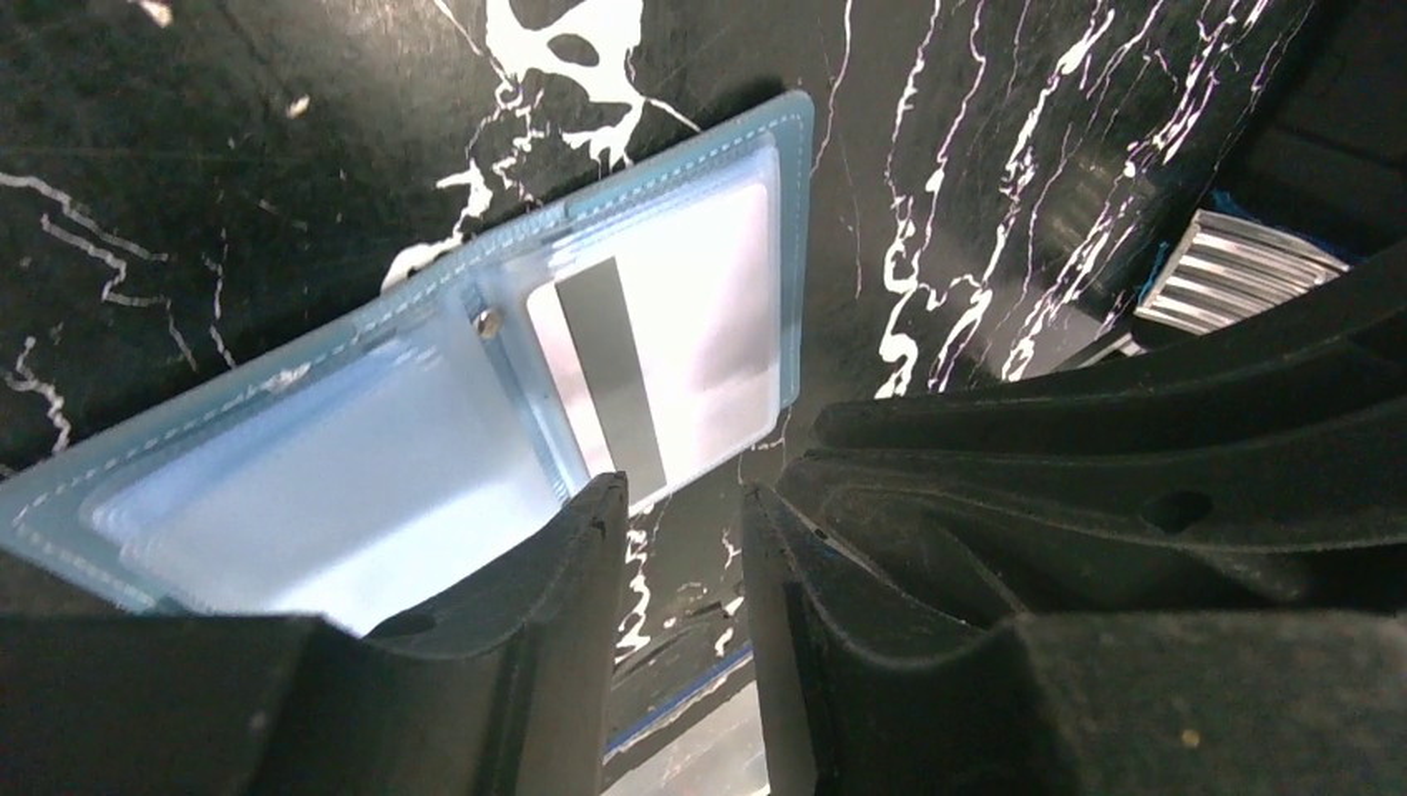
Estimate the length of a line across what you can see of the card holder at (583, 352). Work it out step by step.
True span ~ 16.1 cm
Opposite edges: (91, 590), (804, 259)
Span in the image = sqrt((804 - 91)**2 + (590 - 259)**2) = 786 px
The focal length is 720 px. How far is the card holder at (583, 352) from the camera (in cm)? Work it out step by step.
Distance = focal length * true span / span in the image = 720 * 16.1 / 786 = 14.7 cm
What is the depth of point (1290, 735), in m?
0.030
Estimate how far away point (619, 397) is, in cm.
16.8
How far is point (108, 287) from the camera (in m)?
0.098
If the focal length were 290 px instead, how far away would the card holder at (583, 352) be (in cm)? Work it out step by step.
Distance = focal length * true span / span in the image = 290 * 16.1 / 786 = 5.9 cm
